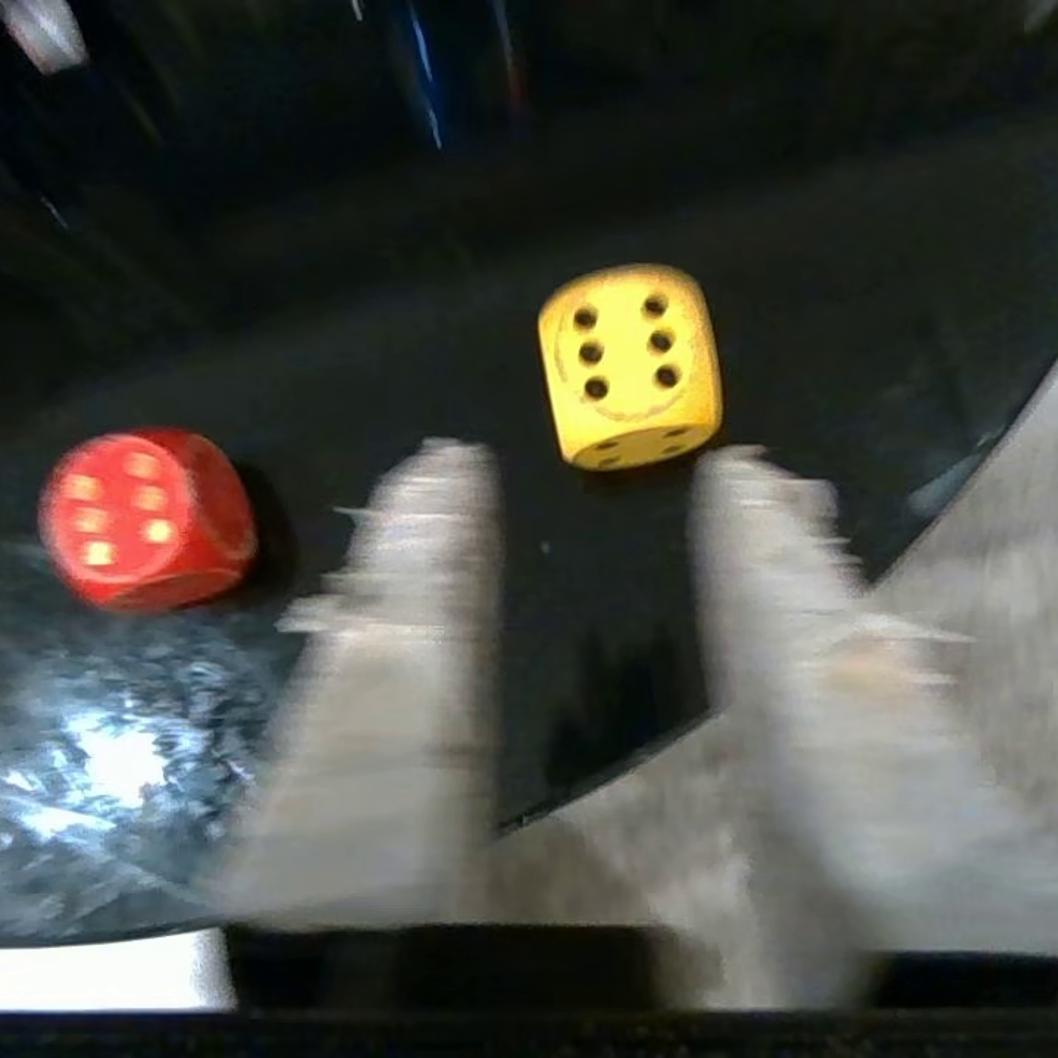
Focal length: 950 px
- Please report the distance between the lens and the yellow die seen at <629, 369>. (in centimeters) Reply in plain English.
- The camera is separated from the yellow die seen at <629, 369> by 29.3 centimeters.
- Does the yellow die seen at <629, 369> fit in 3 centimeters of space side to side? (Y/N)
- N
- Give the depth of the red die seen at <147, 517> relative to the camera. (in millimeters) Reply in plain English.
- The range from the camera to the red die seen at <147, 517> is 304 millimeters.
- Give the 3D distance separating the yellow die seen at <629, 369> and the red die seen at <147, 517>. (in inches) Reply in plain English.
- The real-world distance between the yellow die seen at <629, 369> and the red die seen at <147, 517> is approximately 6.3 inches.
